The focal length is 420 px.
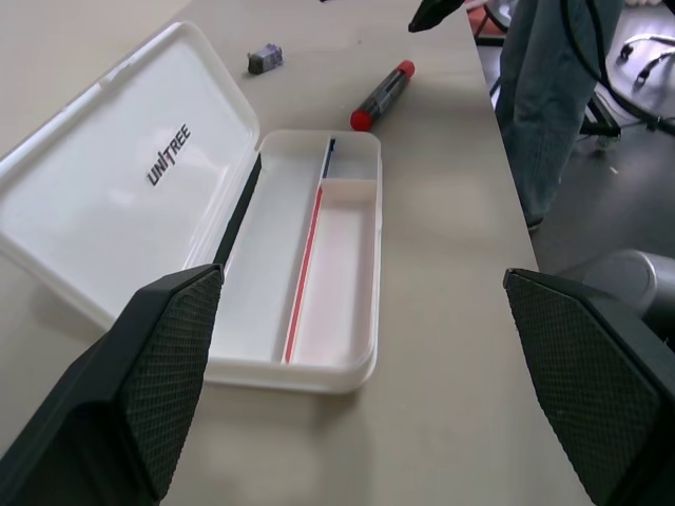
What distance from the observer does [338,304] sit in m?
0.215

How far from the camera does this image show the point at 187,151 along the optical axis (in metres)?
0.235

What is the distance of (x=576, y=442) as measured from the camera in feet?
0.243

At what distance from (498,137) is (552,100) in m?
0.895

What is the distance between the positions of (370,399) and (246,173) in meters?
0.166

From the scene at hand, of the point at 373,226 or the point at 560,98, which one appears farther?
the point at 560,98

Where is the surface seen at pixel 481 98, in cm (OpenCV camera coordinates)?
(13.4, -14.4, 38.2)

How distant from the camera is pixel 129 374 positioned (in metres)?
0.060

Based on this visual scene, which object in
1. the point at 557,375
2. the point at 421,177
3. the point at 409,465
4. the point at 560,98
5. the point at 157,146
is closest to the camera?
the point at 557,375

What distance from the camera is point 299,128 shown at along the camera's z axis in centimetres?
34.5

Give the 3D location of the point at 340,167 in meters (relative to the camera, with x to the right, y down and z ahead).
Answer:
(0.003, -0.063, 0.299)

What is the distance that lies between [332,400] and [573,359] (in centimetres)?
12.6

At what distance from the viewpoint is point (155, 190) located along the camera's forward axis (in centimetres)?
20.5

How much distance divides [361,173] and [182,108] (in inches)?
4.79

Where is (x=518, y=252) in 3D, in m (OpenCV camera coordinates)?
(0.107, -0.001, 0.243)

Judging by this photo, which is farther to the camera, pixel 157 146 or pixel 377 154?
pixel 377 154

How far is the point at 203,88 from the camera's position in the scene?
10.37 inches

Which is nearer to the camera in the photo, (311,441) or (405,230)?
(311,441)

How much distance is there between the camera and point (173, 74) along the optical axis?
23.7 centimetres

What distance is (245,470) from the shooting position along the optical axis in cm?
16.3

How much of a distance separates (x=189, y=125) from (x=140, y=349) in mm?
207

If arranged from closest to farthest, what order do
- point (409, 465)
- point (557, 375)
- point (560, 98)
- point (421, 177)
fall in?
point (557, 375), point (409, 465), point (421, 177), point (560, 98)

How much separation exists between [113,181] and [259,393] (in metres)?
0.114
